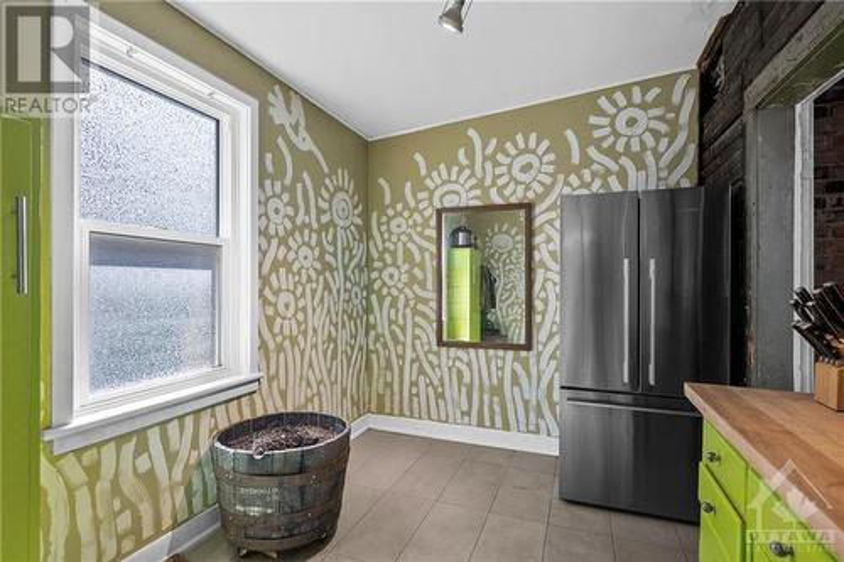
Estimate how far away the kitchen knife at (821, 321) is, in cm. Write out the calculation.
Edges: (808, 302), (835, 337)
Real size across the line of sight ≈ 15.0 cm
Size in the image = √((835 − 808)² + (337 − 302)²) = 44 px
Focal length ≈ 430 px
Depth = focal length × real size / size in the image = 430 × 15.0 / 44 = 146.6 cm
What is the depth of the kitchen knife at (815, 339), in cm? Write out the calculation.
Edges: (800, 321), (835, 361)
Real size across the line of sight ≈ 18.2 cm
Size in the image = √((835 − 800)² + (361 − 321)²) = 53 px
Depth = focal length × real size / size in the image = 430 × 18.2 / 53 = 147.7 cm
